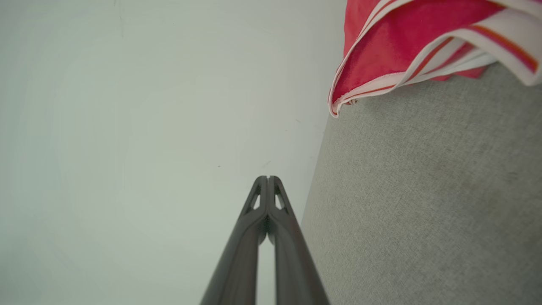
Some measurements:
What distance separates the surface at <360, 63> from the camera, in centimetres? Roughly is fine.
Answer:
Looks like 15 centimeters.
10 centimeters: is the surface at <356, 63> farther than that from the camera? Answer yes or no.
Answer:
Yes
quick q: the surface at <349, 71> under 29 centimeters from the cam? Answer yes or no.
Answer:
Yes
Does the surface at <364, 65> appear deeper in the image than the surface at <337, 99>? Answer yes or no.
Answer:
No
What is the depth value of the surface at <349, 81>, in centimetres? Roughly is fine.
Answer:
16 centimeters from the camera.
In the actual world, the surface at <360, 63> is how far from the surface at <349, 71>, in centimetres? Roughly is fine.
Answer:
I get 1 centimeter.
